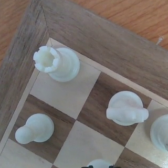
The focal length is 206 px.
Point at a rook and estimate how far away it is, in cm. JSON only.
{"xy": [56, 64], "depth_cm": 8.4}
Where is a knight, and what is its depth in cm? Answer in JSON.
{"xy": [126, 108], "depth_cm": 8.2}
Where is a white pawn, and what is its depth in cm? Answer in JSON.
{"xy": [100, 167], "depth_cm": 9.8}
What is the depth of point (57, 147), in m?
0.116
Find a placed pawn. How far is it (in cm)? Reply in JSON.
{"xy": [34, 129], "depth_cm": 10.1}
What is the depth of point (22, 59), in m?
0.114
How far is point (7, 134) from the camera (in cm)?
11.9
